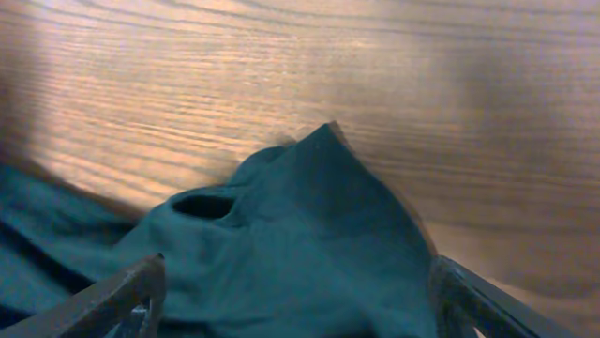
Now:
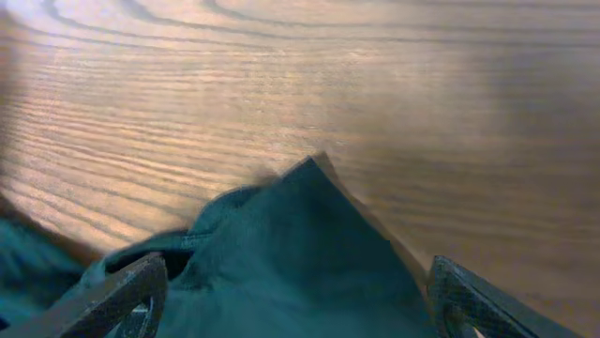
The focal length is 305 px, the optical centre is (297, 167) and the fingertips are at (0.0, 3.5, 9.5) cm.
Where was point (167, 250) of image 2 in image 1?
[212, 196]
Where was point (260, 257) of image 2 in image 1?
[291, 201]
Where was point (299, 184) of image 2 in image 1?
[318, 145]
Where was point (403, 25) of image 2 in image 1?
[400, 20]
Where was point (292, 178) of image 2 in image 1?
[310, 142]
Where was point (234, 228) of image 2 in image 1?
[268, 179]
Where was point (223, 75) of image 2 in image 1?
[244, 56]
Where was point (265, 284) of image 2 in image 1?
[296, 221]
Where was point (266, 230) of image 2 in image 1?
[294, 181]
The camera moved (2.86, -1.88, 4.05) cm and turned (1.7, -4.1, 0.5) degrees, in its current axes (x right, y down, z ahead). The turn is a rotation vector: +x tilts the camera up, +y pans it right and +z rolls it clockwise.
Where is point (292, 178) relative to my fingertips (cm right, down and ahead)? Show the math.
In image 1: (310, 142)
Lens distortion: small
Corrected for the turn = (310, 142) rotated by (-1.7, 4.1, -0.5) degrees = (332, 151)
Disparity in x = 332 - 292 = 40 px
Pixels from centre = 332 - 297 = 35 px
Depth = (focal length × move right - pixels from centre × move ahead) / disparity = (305 × 2.86 - 35 × 4.05) / 40 = (872.3 - 141.75) / 40 = 730.55 / 40 = 18.3 cm
Right of the camera = (x - centre x) × depth / focal length = (292 - 297) × 18.3 / 305 = -0.3 cm
Down from the camera = (y - centre y) × depth / focal length = (178 - 167) × 18.3 / 305 = 0.7 cm
Offset = (right, down, depth) - fingertips = (-0.3, 0.7, 18.3) - (0.0, 3.5, 9.5) = (-0.3, -2.8, 8.8) cm
If I closed now, would that point be between the fingertips? no
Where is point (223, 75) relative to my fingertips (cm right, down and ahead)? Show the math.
In image 1: (244, 56)
Lens distortion: small
Corrected for the turn = (244, 56) rotated by (-1.7, 4.1, -0.5) degrees = (266, 68)
Disparity in x = 266 - 223 = 43 px
Pixels from centre = 266 - 297 = -31 px
Depth = (focal length × move right - pixels from centre × move ahead) / disparity = (305 × 2.86 - (-31) × 4.05) / 43 = (872.3 - (-125.55)) / 43 = 997.85 / 43 = 23.2 cm
Right of the camera = (x - centre x) × depth / focal length = (223 - 297) × 23.2 / 305 = -5.6 cm
Down from the camera = (y - centre y) × depth / focal length = (75 - 167) × 23.2 / 305 = -7.0 cm
Offset = (right, down, depth) - fingertips = (-5.6, -7.0, 23.2) - (0.0, 3.5, 9.5) = (-5.6, -10.5, 13.7) cm
If I closed now, would that point be between the fingertips? no
